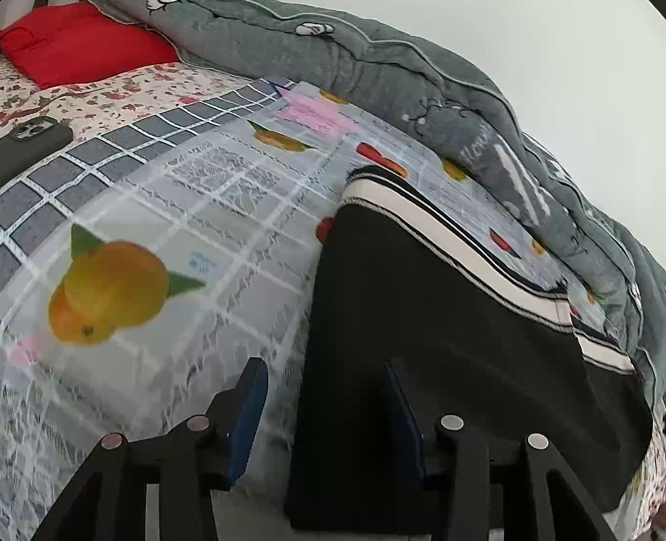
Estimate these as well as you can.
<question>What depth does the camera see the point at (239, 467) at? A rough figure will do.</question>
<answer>7 cm</answer>
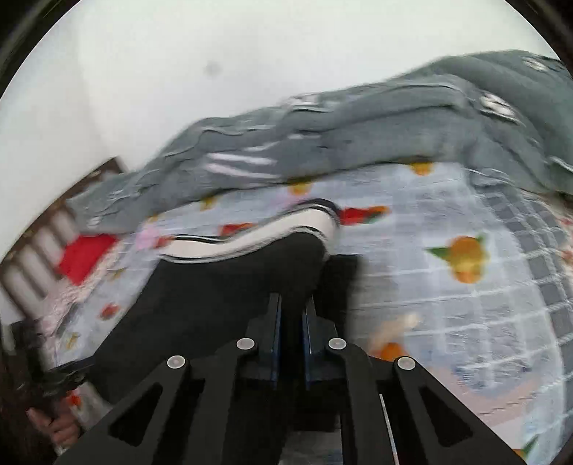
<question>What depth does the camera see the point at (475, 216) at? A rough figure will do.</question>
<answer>23 cm</answer>
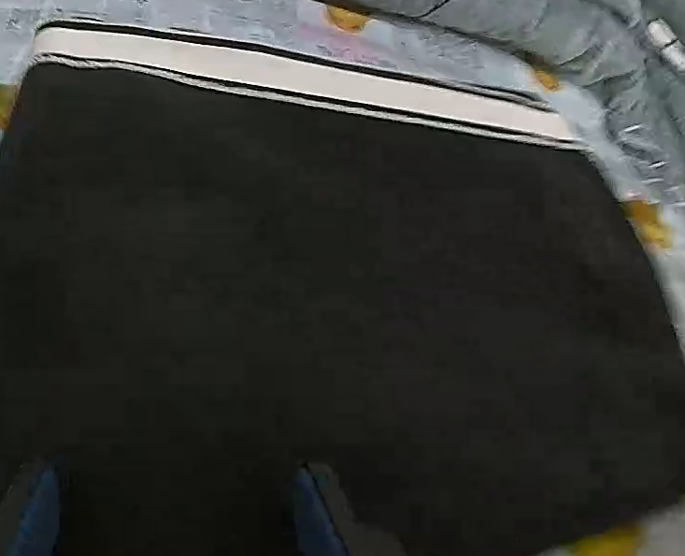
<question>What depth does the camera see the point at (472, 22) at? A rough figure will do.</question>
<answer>54 cm</answer>
